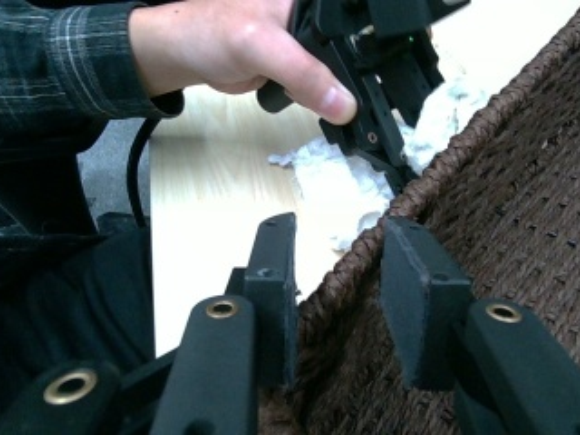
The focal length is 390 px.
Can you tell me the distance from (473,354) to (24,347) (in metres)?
0.32

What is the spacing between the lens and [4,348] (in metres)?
0.28

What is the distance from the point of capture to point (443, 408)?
0.18 meters

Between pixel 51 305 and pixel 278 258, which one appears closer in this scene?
pixel 278 258

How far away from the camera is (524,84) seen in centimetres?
16.4

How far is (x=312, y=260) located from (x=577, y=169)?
17.3cm

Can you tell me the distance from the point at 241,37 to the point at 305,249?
12.9 cm

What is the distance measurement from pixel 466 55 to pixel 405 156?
0.22 m

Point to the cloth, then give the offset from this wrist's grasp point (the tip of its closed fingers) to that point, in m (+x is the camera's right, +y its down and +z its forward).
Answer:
(343,185), offset (0.020, -0.028, 0.124)

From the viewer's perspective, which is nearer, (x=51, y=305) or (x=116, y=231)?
(x=51, y=305)

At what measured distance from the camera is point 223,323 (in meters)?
0.07

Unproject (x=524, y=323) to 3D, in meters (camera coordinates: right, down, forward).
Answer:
(0.039, 0.018, 0.064)

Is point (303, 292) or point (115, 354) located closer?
point (303, 292)

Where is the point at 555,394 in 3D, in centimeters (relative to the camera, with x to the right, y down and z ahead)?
(3.5, 2.3, 5.0)

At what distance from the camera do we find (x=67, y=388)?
0.182ft

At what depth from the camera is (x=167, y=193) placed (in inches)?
11.98

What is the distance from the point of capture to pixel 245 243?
10.41 inches

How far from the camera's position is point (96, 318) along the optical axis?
317 mm
